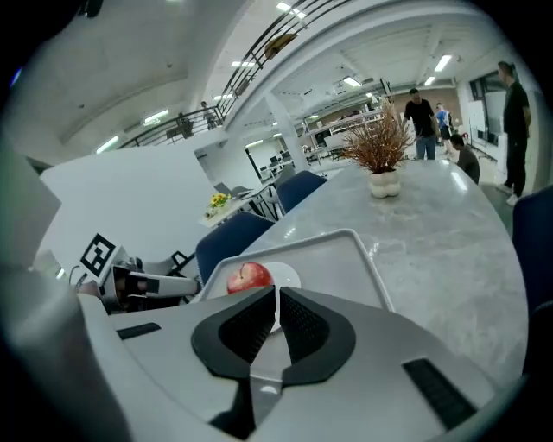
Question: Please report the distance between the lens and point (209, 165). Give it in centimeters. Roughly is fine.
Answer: 418 cm.

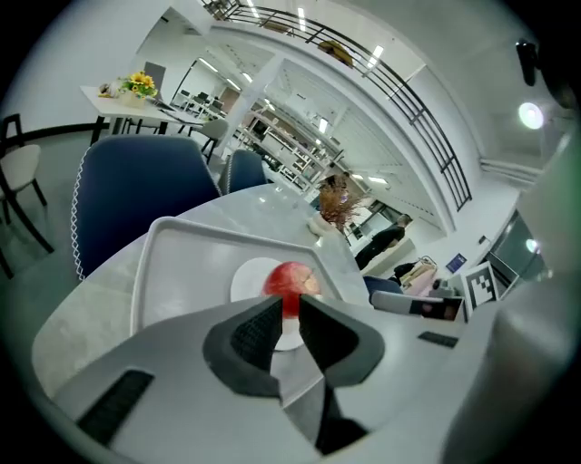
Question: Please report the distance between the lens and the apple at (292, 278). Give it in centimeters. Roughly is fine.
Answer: 16 cm.

